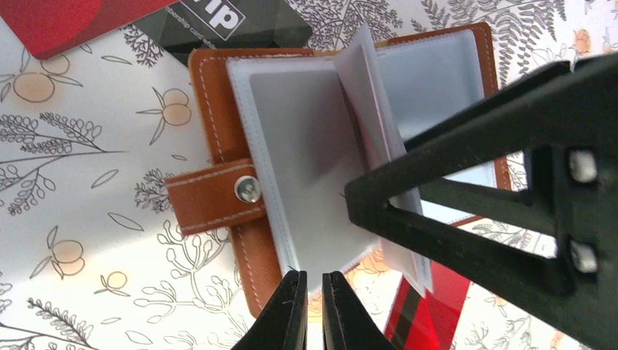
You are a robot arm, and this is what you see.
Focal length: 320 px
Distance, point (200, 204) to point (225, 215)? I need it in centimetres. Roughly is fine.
About 1 centimetre.
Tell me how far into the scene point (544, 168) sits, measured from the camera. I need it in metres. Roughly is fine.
Somewhere near 0.12 metres.
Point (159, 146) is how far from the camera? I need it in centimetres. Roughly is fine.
That's 13 centimetres.
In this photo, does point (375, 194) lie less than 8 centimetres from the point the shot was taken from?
No.
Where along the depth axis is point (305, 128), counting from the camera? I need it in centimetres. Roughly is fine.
It's about 12 centimetres away.
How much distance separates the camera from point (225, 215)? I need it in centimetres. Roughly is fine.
About 11 centimetres from the camera.
